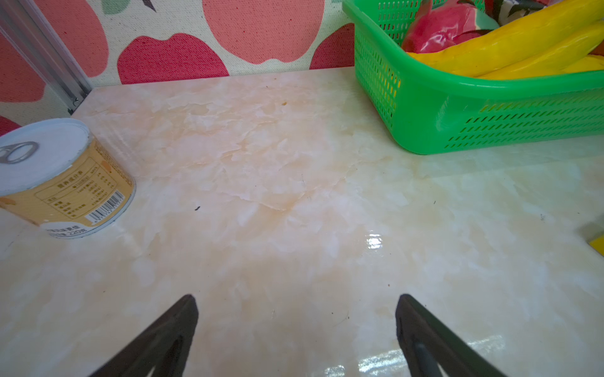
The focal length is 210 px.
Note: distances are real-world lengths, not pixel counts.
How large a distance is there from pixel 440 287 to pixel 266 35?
39.0cm

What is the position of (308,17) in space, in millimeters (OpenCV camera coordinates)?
(16, -250, 336)

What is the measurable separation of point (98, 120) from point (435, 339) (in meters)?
0.401

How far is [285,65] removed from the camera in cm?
38.0

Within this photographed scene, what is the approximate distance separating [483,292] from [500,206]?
89 mm

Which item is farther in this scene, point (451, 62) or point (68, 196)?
point (451, 62)

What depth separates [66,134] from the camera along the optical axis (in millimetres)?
168

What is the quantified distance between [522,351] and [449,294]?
4.6 centimetres

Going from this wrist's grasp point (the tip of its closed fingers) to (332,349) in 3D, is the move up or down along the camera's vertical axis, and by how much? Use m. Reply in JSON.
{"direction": "down", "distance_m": 0.050}

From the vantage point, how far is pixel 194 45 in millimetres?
343

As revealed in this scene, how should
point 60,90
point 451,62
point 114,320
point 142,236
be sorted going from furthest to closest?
point 60,90 > point 451,62 > point 142,236 > point 114,320

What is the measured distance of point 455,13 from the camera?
0.253 m

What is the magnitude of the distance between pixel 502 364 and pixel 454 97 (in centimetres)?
17.3

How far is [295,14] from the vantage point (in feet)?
1.089

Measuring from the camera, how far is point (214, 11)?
317mm

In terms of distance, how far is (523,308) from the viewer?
0.151m

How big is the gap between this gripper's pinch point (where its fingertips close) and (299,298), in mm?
66

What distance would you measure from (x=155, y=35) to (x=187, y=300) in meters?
0.397

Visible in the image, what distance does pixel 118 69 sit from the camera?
35.1 centimetres

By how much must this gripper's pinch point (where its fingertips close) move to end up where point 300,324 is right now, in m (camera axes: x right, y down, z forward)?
(0.002, 0.040, 0.050)

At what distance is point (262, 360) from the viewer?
134 mm

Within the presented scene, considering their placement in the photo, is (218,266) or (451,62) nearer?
(218,266)

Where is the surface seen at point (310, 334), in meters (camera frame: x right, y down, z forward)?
(0.008, 0.094, 0.142)

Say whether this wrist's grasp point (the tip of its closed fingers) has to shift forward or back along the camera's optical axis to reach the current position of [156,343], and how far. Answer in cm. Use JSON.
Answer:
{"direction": "back", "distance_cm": 2.7}

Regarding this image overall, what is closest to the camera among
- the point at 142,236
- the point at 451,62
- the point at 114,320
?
the point at 114,320

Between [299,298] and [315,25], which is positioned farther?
[315,25]

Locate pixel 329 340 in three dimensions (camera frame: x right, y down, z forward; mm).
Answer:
(21, 97, 140)
